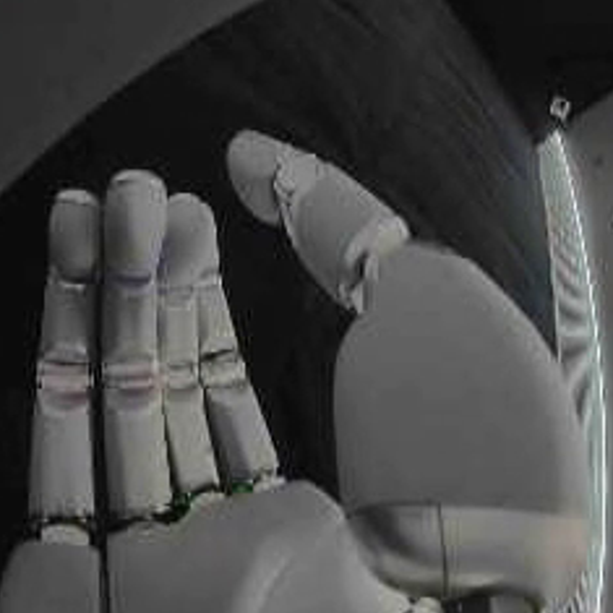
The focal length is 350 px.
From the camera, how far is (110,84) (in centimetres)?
28.2

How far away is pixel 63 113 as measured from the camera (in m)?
0.24

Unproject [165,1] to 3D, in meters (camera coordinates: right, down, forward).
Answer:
(-0.129, -0.227, 0.261)

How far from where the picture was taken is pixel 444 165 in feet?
4.26

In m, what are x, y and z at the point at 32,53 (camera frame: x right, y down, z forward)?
(-0.175, -0.129, 0.159)

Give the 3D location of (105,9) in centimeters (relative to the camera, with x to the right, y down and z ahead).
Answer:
(-14.8, -17.6, 19.6)

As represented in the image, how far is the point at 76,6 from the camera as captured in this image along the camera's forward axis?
16.7 centimetres

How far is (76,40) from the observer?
19.2 centimetres

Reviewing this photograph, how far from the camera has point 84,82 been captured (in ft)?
0.78

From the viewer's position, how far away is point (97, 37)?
0.699ft

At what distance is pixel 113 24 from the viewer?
0.22 meters

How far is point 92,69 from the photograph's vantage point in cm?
23.6
